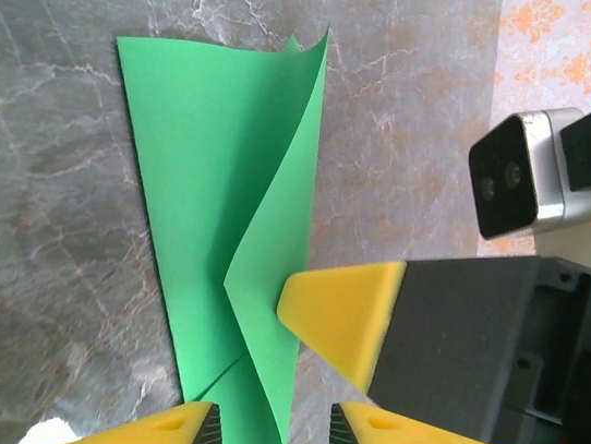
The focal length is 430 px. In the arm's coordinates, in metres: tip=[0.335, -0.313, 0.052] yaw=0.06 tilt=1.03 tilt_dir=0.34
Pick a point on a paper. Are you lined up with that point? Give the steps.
Paper: at (227, 119)
Where the gripper would land if lowered straight down: (148, 377)
Error right in the image ≈ 0.034 m
Error up in the image ≈ 0.069 m
Image right, in the arm's axes = (cos(yaw), sin(yaw)) = (cos(0.06), sin(0.06)) = (0.998, 0.060)
Image up, in the arm's axes = (-sin(yaw), cos(yaw)) = (-0.060, 0.998)
Move = error right × image right + error up × image up = 0.034 × (0.998, 0.060) + 0.069 × (-0.060, 0.998) = (0.030, 0.071) m
Target = tip + move = (0.335, -0.313) + (0.030, 0.071) = (0.365, -0.242) m
Length of the move = √(0.030² + 0.071²) = 0.077 m
Lined up (within 0.02 m)? 0.077 ≥ 0.02, so no
